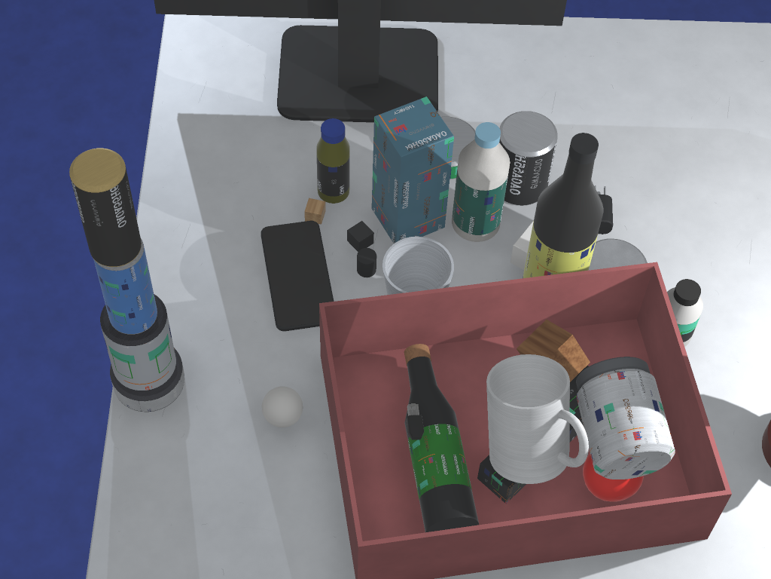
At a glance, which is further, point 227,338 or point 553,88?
point 553,88

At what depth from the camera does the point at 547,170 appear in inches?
70.54

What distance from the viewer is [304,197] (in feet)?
6.03

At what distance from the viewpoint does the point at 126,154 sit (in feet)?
9.56

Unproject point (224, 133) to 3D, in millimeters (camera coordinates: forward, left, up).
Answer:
(1892, 216, 209)

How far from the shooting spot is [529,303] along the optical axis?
1.67 m

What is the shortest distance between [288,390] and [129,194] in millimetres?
364

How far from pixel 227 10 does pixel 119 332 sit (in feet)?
1.70

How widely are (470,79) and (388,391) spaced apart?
511mm

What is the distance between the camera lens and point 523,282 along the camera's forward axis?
1629 millimetres

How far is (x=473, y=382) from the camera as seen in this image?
1.69m

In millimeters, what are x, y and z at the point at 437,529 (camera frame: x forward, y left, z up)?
(1547, -58, -264)

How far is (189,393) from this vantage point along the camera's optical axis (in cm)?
167.4

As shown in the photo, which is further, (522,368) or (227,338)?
(227,338)

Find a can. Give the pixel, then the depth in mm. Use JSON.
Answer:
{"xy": [129, 295], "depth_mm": 1479}

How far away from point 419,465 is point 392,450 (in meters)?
0.07

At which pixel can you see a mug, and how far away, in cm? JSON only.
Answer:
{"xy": [531, 430], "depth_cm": 149.2}

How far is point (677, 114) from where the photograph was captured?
6.337 feet

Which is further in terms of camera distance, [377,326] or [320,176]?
[320,176]
